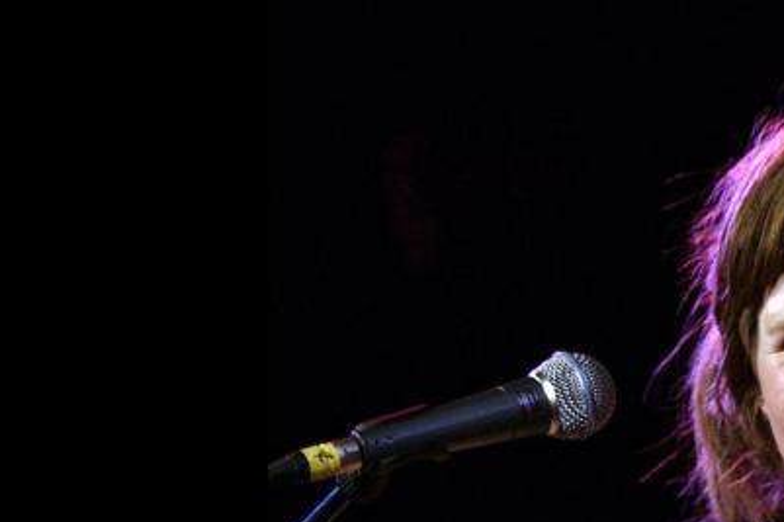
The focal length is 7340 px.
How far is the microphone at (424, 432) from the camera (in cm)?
427.1
